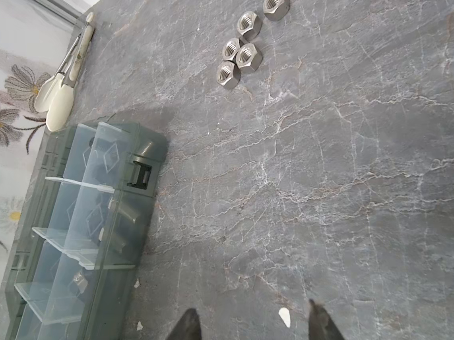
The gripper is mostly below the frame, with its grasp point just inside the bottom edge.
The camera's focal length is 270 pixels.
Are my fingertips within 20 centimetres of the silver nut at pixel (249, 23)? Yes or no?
No
